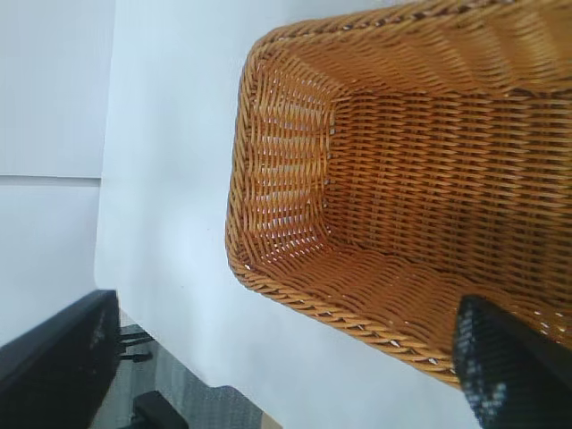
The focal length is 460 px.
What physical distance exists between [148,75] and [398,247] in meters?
0.44

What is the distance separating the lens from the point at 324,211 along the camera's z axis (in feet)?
1.20

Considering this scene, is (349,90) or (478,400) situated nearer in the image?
(478,400)

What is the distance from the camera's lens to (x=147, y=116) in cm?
61.4

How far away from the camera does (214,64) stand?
0.50 m

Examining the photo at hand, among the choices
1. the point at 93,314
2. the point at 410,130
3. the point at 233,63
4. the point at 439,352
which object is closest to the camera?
the point at 93,314

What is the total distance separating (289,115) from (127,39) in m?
0.42

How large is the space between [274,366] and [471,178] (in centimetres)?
25.1

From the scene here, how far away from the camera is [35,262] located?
752mm

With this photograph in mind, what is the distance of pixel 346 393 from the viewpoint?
14.44 inches

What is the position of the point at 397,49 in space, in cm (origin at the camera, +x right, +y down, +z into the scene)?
(6.2, -8.9, 26.5)

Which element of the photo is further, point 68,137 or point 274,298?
point 68,137

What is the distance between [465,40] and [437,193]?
103 millimetres

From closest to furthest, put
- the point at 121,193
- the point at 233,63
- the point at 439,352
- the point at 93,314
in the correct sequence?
the point at 93,314 < the point at 439,352 < the point at 233,63 < the point at 121,193

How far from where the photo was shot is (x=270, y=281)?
30.6cm

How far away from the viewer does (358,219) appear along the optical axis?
1.128 feet

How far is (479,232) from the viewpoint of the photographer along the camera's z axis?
0.29 meters

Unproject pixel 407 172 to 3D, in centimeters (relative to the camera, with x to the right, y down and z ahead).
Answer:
(8.2, -2.3, 31.9)

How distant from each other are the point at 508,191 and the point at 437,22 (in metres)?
0.11

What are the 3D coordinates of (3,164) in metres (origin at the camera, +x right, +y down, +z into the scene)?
(-0.421, -0.059, 0.682)

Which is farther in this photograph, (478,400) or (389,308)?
(389,308)

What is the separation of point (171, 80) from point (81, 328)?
51.1 centimetres

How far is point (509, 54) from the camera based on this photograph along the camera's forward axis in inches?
9.46
